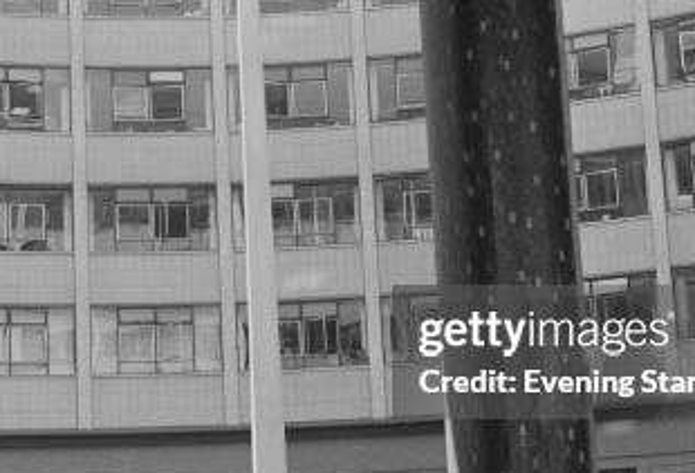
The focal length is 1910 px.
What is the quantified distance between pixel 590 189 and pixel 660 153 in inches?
68.9

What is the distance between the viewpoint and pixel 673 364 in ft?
11.9

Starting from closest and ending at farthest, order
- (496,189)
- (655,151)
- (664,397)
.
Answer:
(496,189) < (664,397) < (655,151)

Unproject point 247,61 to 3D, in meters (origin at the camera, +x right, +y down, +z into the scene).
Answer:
(-1.50, -2.63, 28.59)

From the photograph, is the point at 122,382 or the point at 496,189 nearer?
the point at 496,189

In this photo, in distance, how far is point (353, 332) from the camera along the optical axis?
43473 millimetres

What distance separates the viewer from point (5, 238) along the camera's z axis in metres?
43.1

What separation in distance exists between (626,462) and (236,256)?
9.92 m

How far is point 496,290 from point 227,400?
40.5m

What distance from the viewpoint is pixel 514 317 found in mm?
2964

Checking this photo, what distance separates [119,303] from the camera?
142 ft

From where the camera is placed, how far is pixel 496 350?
116 inches

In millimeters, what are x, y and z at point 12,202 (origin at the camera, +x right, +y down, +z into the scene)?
(-7657, -766, 43340)

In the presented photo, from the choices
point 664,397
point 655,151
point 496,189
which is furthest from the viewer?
point 655,151

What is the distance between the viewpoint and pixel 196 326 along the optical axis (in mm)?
43573

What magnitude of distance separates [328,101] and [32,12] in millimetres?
7220

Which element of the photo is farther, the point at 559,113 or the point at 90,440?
the point at 90,440

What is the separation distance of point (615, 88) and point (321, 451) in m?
10.6

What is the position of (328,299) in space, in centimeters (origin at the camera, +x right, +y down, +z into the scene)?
(-44, 143, 4365)

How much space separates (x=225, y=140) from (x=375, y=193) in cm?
372

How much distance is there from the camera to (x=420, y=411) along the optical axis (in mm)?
3277

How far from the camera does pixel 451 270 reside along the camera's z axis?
3007mm

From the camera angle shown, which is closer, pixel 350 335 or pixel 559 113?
pixel 559 113
